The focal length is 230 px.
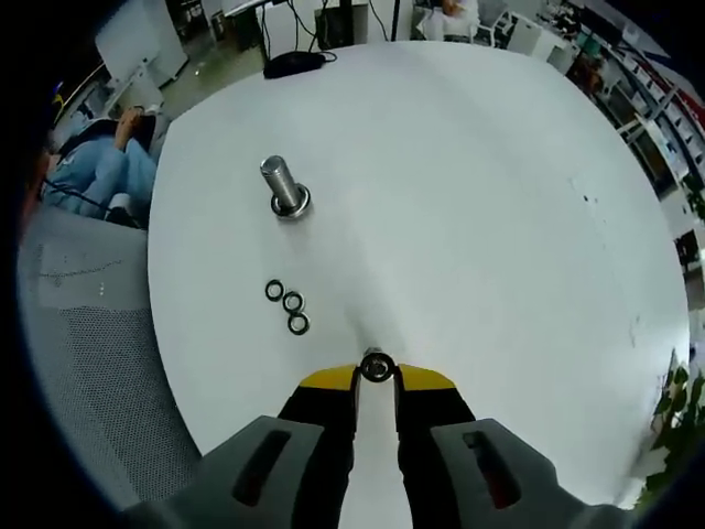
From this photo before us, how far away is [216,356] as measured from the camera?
16.8 cm

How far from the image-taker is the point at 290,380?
0.543ft

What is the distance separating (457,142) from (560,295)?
0.209 m

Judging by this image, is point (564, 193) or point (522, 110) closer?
point (564, 193)

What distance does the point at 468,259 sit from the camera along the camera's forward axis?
0.195m

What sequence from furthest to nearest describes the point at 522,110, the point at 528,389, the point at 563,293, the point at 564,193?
the point at 522,110
the point at 564,193
the point at 563,293
the point at 528,389

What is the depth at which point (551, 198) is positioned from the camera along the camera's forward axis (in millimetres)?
219

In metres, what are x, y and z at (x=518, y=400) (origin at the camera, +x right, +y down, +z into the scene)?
(0.139, 0.129, 0.157)

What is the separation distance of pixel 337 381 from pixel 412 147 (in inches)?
9.29

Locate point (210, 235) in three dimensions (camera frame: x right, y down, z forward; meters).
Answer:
(-0.168, -0.029, 0.202)

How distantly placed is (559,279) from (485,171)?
146 mm

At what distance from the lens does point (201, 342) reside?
0.171 metres

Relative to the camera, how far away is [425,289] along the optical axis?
188mm

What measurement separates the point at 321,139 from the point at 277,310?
190mm

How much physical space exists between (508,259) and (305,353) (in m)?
0.201

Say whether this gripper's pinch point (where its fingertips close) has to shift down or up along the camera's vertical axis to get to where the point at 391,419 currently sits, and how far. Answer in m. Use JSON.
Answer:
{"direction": "down", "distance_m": 0.071}

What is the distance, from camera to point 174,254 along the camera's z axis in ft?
0.643

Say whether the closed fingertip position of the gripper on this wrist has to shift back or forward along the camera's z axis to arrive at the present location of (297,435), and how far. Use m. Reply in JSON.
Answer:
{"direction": "back", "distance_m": 0.076}

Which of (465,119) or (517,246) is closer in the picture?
(517,246)

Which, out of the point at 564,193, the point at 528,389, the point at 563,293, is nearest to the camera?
the point at 528,389

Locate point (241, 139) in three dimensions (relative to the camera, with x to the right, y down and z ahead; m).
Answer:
(-0.169, -0.163, 0.241)

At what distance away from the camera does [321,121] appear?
24.4 centimetres

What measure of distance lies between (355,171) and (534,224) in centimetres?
20.3

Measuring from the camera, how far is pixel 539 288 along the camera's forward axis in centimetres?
18.7

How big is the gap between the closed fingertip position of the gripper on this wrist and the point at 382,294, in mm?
66

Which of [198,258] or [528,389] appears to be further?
[198,258]

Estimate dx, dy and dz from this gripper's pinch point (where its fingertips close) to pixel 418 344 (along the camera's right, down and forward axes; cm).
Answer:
(2.7, 0.9, 4.8)
